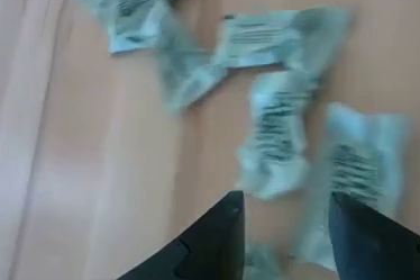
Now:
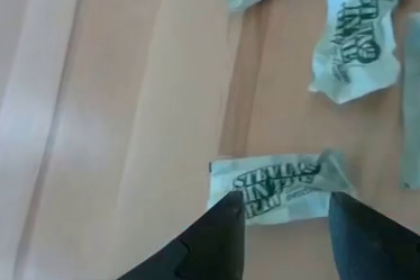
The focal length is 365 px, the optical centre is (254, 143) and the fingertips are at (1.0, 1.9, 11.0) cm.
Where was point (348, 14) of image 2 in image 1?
[267, 113]
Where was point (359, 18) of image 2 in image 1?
[277, 116]
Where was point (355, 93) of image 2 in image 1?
[274, 190]
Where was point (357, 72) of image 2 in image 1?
[276, 169]
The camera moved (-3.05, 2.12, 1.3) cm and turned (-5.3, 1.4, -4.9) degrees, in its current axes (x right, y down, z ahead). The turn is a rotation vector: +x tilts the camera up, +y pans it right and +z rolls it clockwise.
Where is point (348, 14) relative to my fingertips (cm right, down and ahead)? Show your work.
Same point in image 1: (267, 113)
Lens distortion: small
Corrected for the turn = (267, 113) rotated by (5.3, -1.4, 4.9) degrees = (262, 80)
Disparity in x = 262 - 348 = -86 px
Pixels from centre = 262 - 254 = 8 px
Depth = (focal length * move right - pixels from centre * move ahead) / disparity = (365 * (-3.05) - 8 * 1.3) / (-86) = (-1113.25 - 10.4) / (-86) = -1123.65 / (-86) = 13.1 cm
Right of the camera = (x - centre x) * depth / focal length = (348 - 254) * 13.1 / 365 = 3.4 cm
Down from the camera = (y - centre y) * depth / focal length = (14 - 143) * 13.1 / 365 = -4.6 cm
From the fingertips = (right, down, depth) - fingertips = (3.4, -4.6, 13.1) - (1.0, 1.9, 11.0) = (2.4, -6.5, 2.1) cm
Between the fingers? no
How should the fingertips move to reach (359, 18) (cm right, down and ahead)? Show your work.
Same point in image 1: (277, 116)
Lens distortion: small
Corrected for the turn = (277, 116) rotated by (5.3, -1.4, 4.9) degrees = (272, 84)
Disparity in x = 272 - 359 = -87 px
Pixels from centre = 272 - 254 = 18 px
Depth = (focal length * move right - pixels from centre * move ahead) / disparity = (365 * (-3.05) - 18 * 1.3) / (-87) = (-1113.25 - 23.4) / (-87) = -1136.65 / (-87) = 13.1 cm
Right of the camera = (x - centre x) * depth / focal length = (359 - 254) * 13.1 / 365 = 3.8 cm
Down from the camera = (y - centre y) * depth / focal length = (18 - 143) * 13.1 / 365 = -4.5 cm
From the fingertips = (right, down, depth) - fingertips = (3.8, -4.5, 13.1) - (1.0, 1.9, 11.0) = (2.8, -6.4, 2.1) cm
Between the fingers? no
